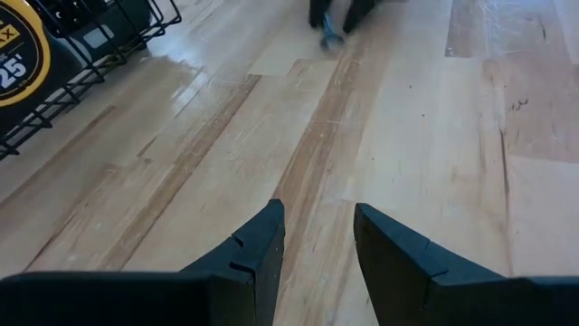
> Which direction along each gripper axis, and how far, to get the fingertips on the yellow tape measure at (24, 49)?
left: 6.7 in / up: 2.4 in / forward: 3.5 in
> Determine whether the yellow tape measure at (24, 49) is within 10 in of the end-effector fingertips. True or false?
true
